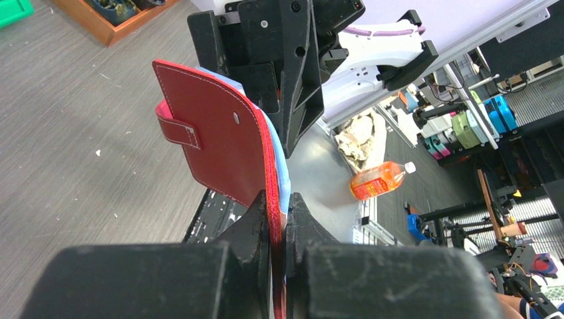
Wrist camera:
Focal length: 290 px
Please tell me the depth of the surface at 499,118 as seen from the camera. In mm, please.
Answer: 4131 mm
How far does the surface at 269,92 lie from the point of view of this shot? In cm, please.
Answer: 26.4 cm
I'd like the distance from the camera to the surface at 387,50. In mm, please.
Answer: 440 mm
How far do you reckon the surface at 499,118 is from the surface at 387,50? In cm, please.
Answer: 477.7 cm
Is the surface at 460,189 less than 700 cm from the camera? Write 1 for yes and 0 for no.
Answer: 1
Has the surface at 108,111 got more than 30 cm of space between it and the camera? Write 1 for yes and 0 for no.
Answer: 1
